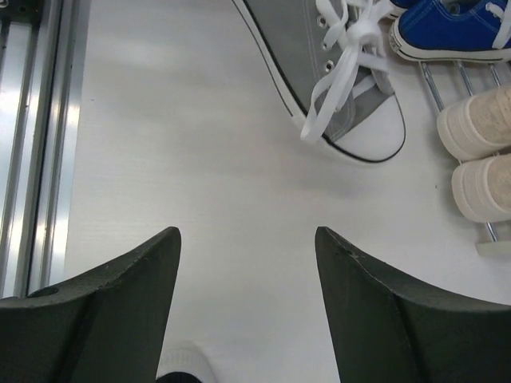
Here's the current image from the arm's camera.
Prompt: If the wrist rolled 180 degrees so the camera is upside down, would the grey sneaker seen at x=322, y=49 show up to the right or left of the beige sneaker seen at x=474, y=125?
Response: Right.

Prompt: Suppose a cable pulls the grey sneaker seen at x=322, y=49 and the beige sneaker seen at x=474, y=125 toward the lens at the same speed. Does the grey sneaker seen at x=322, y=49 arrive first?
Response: Yes.

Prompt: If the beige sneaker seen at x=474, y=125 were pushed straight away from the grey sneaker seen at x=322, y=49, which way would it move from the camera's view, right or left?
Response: Right.

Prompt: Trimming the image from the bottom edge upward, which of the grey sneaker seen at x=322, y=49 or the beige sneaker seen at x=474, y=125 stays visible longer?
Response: The grey sneaker.

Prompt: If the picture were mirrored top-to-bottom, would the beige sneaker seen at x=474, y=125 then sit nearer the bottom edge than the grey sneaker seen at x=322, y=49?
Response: No.

